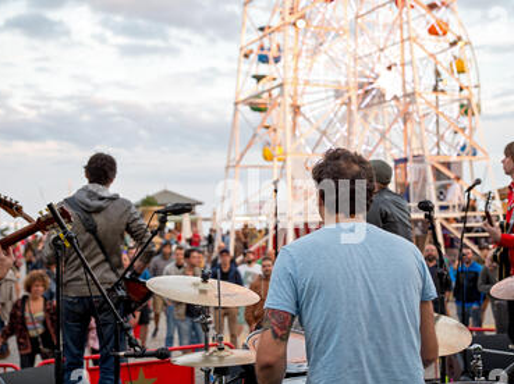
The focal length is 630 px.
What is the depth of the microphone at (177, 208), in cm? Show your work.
Opposite edges: (155, 211), (192, 211)
True size parallel to the image plane ~ 27.2 cm
Size in the image = 192 - 155 = 37 px
Distance = focal length * true size / size in the image = 630 * 27.2 / 37 = 463.1 cm
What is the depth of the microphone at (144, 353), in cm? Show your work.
Opposite edges: (118, 353), (171, 353)
True size parallel to the image plane ~ 32.5 cm
Size in the image = 171 - 118 = 53 px
Distance = focal length * true size / size in the image = 630 * 32.5 / 53 = 386.3 cm
